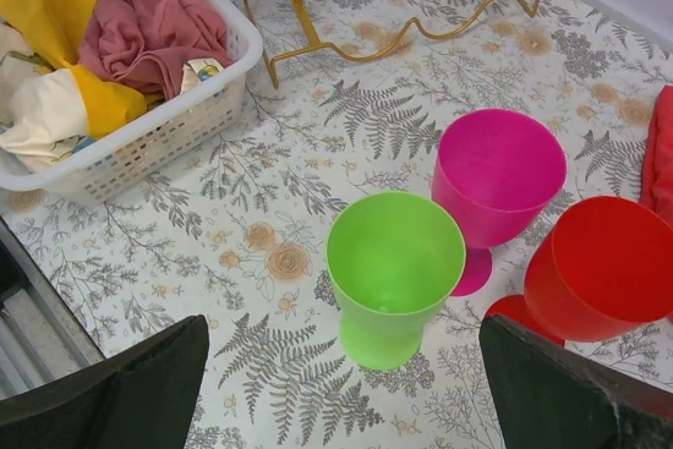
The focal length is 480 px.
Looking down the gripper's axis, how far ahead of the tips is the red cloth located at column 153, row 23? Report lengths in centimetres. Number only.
38.1
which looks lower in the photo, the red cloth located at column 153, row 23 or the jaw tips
the jaw tips
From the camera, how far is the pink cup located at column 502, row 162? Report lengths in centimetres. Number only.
36.3
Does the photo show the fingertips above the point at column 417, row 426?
yes
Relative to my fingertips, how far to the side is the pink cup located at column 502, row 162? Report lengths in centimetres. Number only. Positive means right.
11.8
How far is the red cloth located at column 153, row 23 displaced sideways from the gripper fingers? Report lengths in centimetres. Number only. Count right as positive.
-18.5
